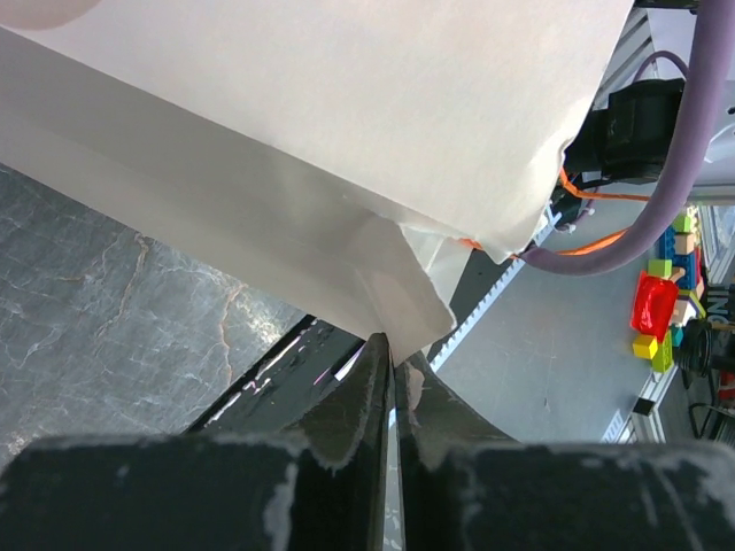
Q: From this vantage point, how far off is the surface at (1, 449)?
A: 26.2cm
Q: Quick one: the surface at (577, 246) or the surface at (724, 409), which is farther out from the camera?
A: the surface at (724, 409)
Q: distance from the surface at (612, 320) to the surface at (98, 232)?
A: 63.9cm
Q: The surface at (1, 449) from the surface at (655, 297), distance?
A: 77.9cm
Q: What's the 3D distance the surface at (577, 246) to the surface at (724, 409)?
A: 385.2cm
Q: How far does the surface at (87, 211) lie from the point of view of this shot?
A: 27.5cm
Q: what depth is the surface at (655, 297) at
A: 72.6cm
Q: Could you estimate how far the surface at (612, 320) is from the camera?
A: 67.8cm
